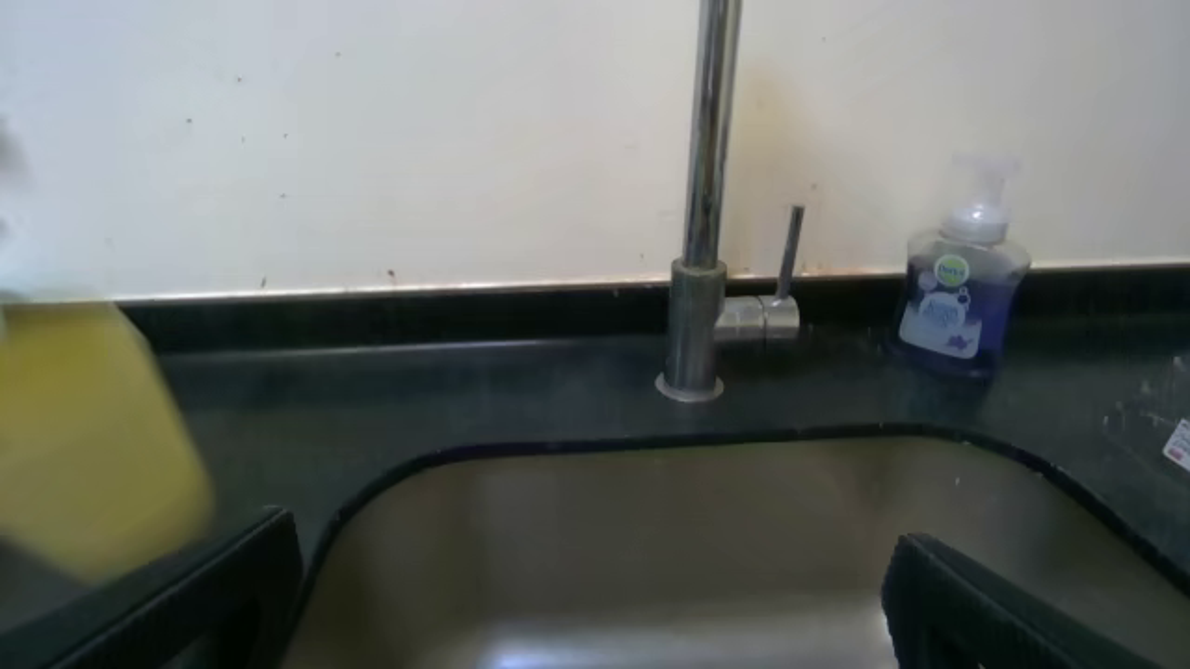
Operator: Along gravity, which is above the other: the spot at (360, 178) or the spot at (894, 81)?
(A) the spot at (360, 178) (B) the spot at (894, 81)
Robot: (B)
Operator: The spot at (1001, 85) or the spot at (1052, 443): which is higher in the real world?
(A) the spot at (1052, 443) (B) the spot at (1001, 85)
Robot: (B)
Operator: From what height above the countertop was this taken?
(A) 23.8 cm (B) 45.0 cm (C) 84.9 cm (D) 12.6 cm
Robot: (A)
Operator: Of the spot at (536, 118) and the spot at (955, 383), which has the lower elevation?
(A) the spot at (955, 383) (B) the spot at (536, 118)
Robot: (A)
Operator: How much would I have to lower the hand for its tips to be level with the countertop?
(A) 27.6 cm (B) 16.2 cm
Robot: (B)
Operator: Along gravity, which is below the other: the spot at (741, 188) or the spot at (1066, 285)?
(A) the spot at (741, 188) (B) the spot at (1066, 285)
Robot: (B)
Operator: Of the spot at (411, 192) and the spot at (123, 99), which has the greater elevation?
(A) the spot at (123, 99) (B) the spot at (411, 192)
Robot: (A)
